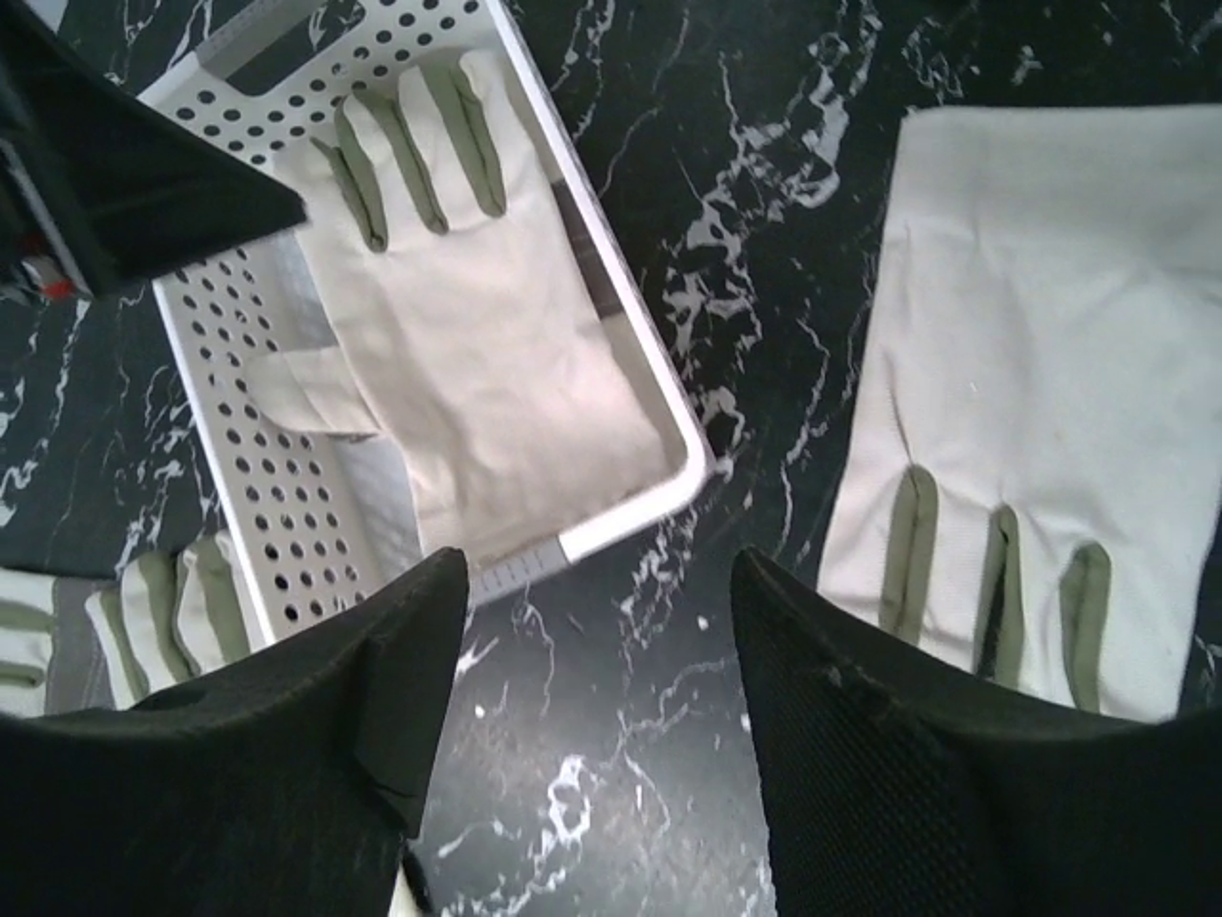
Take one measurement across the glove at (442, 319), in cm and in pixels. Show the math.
Actual span ≈ 17.3 cm
Edges: (255, 400), (575, 263)
Span in the image = sqrt((575 - 255)^2 + (400 - 263)^2) = 348 px
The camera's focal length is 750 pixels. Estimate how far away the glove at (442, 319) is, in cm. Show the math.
Depth = focal length * actual span / span in the image = 750 * 17.3 / 348 = 37.3 cm
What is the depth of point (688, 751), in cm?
34.9
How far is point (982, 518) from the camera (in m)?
0.306
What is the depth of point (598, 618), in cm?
36.6
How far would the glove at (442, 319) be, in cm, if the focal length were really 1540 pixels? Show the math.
Depth = focal length * actual span / span in the image = 1540 * 17.3 / 348 = 76.6 cm
